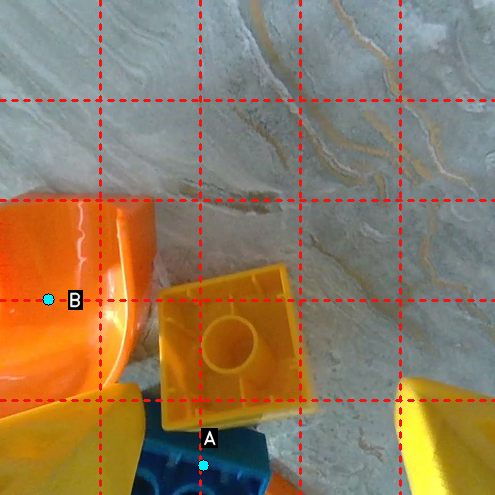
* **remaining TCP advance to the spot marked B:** 0.6 inches
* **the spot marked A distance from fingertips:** 1.2 inches
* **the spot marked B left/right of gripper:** Left
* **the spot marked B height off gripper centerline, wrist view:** Up: 0.7 inches
